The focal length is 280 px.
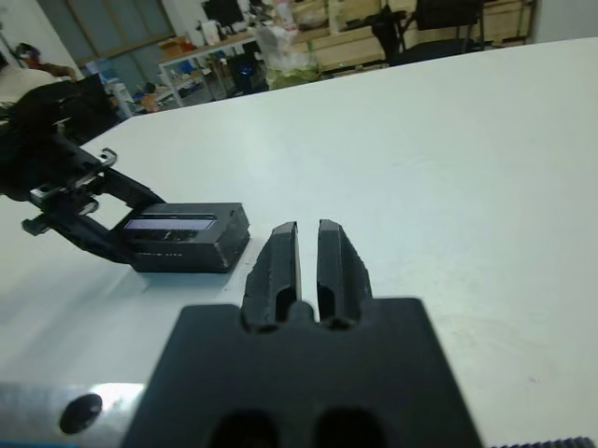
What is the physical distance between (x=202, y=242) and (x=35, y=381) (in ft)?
0.516

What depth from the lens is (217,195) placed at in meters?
0.348

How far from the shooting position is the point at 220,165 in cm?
41.7

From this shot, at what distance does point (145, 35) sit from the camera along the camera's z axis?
3.938m

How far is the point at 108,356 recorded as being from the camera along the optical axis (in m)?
0.199

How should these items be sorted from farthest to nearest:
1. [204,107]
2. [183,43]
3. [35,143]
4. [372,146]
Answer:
1. [183,43]
2. [204,107]
3. [372,146]
4. [35,143]

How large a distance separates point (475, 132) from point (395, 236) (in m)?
0.192

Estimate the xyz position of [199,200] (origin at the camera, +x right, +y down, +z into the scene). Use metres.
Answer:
(-0.138, -0.050, 0.350)

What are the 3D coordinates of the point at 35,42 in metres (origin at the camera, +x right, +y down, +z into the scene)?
(-3.047, -2.197, 2.898)

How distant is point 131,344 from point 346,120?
39.5 cm

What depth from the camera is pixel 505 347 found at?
142 mm

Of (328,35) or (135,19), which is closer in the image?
(328,35)

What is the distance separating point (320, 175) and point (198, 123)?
443mm

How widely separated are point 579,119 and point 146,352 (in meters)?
0.456

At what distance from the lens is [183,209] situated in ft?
0.818

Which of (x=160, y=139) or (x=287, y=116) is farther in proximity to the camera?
(x=160, y=139)

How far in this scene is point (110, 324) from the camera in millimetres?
222

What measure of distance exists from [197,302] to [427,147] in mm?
286

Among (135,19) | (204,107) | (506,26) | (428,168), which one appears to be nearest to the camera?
(428,168)

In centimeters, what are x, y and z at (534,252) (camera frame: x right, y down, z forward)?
(14.8, 0.9, 18.0)

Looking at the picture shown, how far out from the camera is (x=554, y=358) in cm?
13.3

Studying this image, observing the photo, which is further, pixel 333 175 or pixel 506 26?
pixel 506 26

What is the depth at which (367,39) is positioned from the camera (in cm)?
225.7
